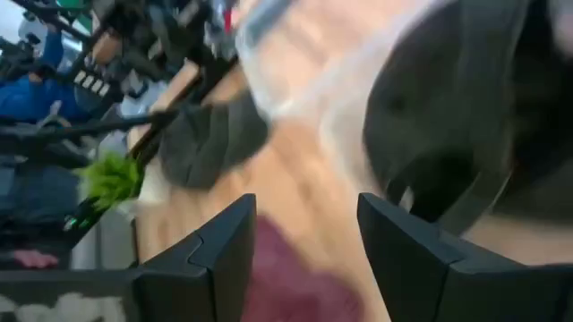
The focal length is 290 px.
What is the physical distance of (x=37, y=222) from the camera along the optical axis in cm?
70.9

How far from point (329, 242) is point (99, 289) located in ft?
1.180

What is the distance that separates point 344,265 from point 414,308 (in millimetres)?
294

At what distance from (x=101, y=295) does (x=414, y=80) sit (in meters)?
0.256

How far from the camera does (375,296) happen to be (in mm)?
320

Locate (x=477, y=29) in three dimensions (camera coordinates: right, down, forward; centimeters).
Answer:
(14.2, -9.8, 21.3)

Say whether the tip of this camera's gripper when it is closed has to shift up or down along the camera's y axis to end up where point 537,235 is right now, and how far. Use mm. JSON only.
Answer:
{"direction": "down", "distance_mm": 48}

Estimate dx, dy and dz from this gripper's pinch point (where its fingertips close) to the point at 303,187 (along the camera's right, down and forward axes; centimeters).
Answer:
(1.7, 1.9, 31.8)

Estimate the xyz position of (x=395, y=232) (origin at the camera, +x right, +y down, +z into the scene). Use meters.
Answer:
(0.031, 0.020, 0.082)

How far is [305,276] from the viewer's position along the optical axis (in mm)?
377

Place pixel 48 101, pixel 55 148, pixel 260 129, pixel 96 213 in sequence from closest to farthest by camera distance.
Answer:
1. pixel 260 129
2. pixel 55 148
3. pixel 96 213
4. pixel 48 101

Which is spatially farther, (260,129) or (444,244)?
(260,129)

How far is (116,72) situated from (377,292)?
1.485 feet

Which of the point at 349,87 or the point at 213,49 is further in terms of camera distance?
the point at 213,49

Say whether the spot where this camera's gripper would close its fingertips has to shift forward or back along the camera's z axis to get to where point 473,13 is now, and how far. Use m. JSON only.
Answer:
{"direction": "forward", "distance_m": 0.105}

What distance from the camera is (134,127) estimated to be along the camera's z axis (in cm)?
65.1

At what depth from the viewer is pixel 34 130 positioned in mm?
570

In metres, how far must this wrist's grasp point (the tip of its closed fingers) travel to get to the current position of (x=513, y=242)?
0.260

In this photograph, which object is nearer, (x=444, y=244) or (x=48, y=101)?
(x=444, y=244)

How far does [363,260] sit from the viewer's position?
1.119ft

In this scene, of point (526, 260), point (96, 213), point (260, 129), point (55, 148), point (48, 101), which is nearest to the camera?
point (526, 260)

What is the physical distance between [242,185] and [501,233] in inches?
14.30

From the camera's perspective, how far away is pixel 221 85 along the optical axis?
0.657 meters

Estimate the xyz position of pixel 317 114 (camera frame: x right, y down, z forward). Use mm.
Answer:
(51, -75, 460)

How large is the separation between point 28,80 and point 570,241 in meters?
1.978

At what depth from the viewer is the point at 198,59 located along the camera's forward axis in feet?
2.022

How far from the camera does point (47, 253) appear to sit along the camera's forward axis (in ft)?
2.409
